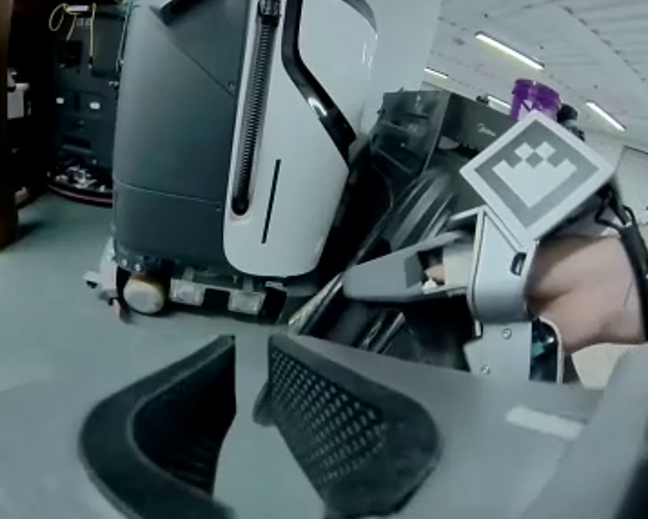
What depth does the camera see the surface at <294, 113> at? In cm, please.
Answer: 57.8 cm
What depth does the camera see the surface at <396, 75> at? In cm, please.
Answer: 169.2 cm
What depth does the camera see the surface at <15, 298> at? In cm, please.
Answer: 57.0 cm
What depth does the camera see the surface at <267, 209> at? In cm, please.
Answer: 68.9 cm
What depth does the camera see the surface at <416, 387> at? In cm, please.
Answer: 8.3 cm
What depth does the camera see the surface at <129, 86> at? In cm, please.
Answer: 43.9 cm
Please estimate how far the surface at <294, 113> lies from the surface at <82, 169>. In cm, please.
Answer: 128.0 cm
